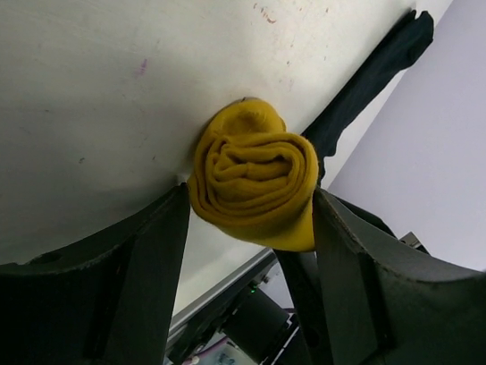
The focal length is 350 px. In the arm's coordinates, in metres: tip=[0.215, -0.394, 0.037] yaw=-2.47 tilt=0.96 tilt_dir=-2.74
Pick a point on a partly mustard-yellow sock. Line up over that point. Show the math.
Partly mustard-yellow sock: pixel (252, 182)
Going straight down, the gripper lands at: (206, 162)
Gap right in the picture ≈ -0.002 m
Gap up in the picture ≈ 0.020 m, ignoring height (the point only appears below the landing spot because of the viewpoint)
Picture right, in the arm's axes = (cos(yaw), sin(yaw)) = (cos(-2.47), sin(-2.47)) = (-0.783, -0.622)
Picture up, in the arm's axes = (-sin(yaw), cos(yaw)) = (0.622, -0.783)
Move = gap right × picture right + gap up × picture up = -0.002 × (-0.783, -0.622) + 0.020 × (0.622, -0.783) = (0.014, -0.014) m
New position = tip + move = (0.215, -0.394) + (0.014, -0.014) = (0.229, -0.408) m
Distance to move = √(0.014² + (-0.014)²) = 0.01980 m
Already lined up (within 0.02 m)? 0.01980 < 0.02, so yes
